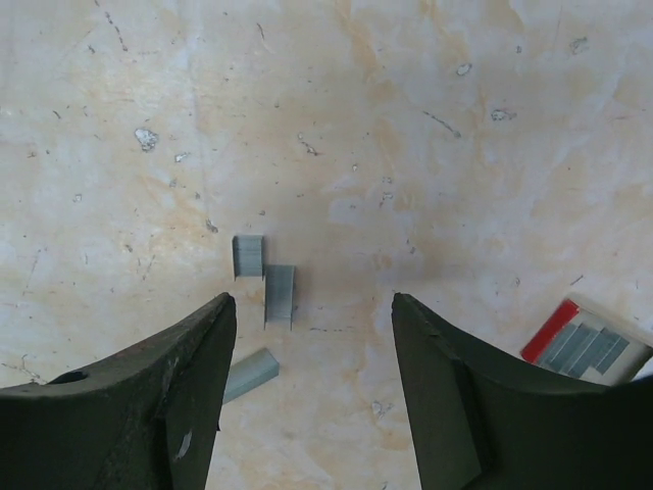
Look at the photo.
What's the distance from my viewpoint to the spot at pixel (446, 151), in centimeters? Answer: 16.8 cm
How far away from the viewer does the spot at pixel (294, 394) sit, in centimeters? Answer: 20.5 cm
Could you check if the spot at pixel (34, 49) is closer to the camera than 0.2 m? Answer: Yes
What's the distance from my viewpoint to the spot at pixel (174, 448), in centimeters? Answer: 8.5 cm
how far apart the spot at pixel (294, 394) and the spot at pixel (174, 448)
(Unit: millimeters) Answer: 125 mm
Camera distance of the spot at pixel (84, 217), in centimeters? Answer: 16.8 cm
